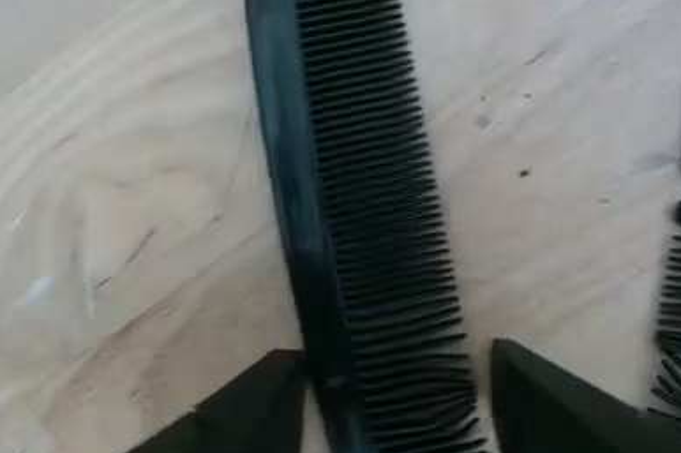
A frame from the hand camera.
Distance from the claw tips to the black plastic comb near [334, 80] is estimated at 0.053 meters.
